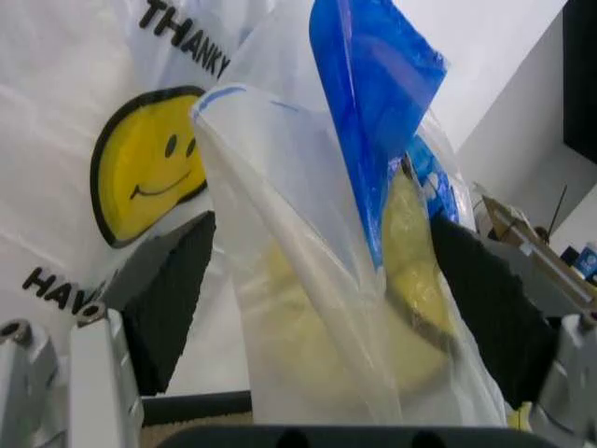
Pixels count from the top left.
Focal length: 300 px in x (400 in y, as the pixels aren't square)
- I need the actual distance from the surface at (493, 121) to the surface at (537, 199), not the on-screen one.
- 172.9 centimetres.
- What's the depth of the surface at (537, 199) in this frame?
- 451.1 centimetres.
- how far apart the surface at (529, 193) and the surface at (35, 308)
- 576.7 centimetres.
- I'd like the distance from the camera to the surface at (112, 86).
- 19.7 centimetres.
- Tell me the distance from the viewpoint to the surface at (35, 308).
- 20.4 centimetres.
